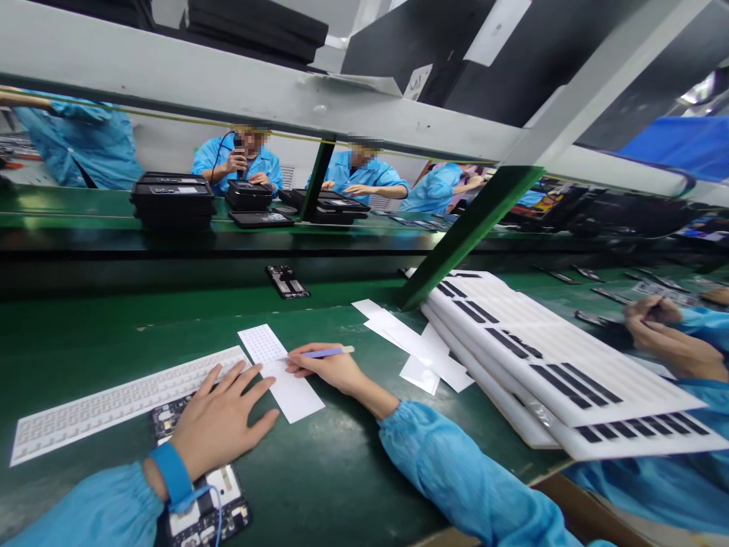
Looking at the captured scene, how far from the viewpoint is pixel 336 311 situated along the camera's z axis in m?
0.555

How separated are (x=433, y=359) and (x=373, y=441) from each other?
230mm

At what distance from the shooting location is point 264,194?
0.950m

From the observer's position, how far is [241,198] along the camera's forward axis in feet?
3.001

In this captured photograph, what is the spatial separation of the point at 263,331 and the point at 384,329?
0.861 feet

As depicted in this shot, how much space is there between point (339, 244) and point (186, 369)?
1.116m

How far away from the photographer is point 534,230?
7.107 feet

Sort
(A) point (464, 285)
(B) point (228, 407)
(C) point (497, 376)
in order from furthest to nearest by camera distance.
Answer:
(A) point (464, 285), (C) point (497, 376), (B) point (228, 407)

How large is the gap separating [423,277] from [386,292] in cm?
15.2

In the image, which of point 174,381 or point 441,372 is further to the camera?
point 441,372

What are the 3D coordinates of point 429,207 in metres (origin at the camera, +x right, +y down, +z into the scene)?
(0.457, -0.668, 2.086)

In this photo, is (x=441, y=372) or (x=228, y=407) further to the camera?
(x=441, y=372)

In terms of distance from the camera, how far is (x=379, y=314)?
59.8 cm

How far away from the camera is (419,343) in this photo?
56.0cm

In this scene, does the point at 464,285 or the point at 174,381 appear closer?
the point at 174,381

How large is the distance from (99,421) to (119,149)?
1.401 m

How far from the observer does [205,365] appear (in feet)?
1.040

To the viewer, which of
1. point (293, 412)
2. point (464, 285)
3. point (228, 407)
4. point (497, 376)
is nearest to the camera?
point (228, 407)

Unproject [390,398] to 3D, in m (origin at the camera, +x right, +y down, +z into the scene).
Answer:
(0.031, 0.224, 0.350)

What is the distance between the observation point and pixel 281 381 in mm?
351

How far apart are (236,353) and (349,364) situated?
0.185 metres

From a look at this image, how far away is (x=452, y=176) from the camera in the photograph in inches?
78.67

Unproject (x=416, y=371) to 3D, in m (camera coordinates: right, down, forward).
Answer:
(0.086, 0.234, 0.483)
